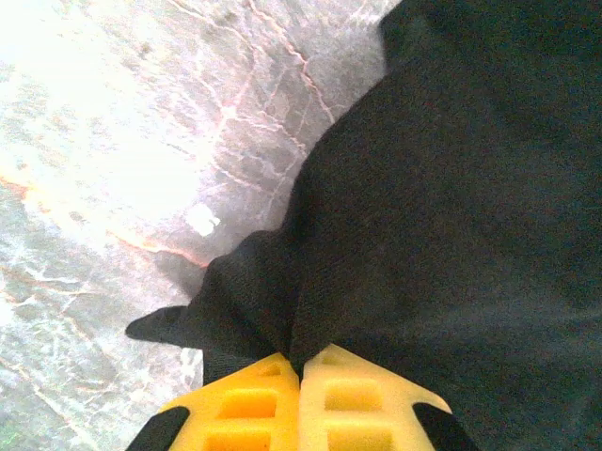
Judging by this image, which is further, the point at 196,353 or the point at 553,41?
the point at 196,353

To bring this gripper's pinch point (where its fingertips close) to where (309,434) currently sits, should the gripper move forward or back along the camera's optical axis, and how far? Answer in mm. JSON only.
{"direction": "back", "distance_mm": 37}

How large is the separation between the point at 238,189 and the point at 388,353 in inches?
2.90

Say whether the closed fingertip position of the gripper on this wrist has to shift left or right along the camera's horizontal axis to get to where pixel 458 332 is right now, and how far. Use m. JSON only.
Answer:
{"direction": "right", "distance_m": 0.052}

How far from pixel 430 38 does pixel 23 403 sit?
0.636ft

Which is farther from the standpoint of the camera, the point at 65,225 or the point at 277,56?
the point at 65,225

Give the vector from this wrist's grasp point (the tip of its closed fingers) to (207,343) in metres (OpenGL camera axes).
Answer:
(-0.028, 0.000, -0.016)

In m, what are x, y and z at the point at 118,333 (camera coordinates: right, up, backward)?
(-0.063, -0.038, -0.131)

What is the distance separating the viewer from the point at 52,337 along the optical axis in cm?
13.4

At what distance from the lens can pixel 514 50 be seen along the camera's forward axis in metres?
0.093

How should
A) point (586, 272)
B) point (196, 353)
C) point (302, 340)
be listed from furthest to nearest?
point (196, 353), point (586, 272), point (302, 340)

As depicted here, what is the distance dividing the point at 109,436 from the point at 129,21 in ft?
0.510

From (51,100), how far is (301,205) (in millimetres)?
76

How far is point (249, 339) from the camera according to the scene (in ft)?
0.345

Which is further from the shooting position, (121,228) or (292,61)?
(121,228)

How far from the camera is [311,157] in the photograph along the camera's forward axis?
10.3 centimetres

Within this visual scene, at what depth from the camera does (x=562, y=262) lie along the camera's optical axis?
0.112 meters

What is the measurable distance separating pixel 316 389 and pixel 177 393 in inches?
3.65

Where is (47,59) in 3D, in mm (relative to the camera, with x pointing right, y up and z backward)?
(-67, 45, -99)

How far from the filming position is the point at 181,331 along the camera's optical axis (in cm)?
11.4

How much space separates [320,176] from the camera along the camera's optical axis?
10.2 centimetres

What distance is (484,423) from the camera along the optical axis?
0.442ft

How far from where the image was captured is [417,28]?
0.298 ft

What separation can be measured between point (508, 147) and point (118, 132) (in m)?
0.110

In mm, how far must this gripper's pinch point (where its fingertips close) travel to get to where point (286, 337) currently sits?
8

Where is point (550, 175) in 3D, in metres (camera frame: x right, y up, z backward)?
(0.073, 0.015, -0.105)

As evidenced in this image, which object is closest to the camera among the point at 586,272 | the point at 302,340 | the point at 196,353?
the point at 302,340
